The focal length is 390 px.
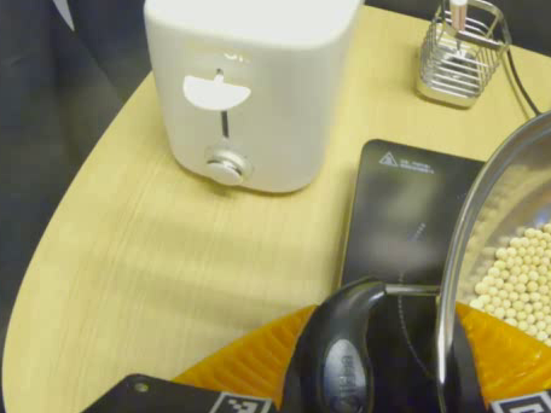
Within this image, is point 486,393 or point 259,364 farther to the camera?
point 259,364

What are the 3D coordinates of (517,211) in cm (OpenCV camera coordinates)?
(13.5, 0.9, 18.9)

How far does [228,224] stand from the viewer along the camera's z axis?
265 mm

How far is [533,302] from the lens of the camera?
172 millimetres

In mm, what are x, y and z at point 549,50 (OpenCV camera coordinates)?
(436, -276, 457)

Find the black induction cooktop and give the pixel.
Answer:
(405,195)

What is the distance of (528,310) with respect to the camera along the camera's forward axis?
0.169 m

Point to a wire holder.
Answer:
(459, 51)

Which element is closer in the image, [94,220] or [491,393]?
[491,393]

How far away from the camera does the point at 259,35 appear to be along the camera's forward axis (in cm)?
15.3

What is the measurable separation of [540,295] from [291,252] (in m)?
0.156

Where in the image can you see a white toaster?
(254,56)

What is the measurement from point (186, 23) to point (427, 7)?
0.467 meters

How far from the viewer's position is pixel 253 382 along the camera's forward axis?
0.095 m

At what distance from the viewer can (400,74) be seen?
0.359 meters

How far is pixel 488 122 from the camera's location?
0.325 meters

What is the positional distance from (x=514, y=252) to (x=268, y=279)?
14.9 cm

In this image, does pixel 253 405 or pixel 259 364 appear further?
pixel 259 364

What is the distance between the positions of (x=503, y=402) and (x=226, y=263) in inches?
7.81

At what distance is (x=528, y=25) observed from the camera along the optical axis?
43.1 cm
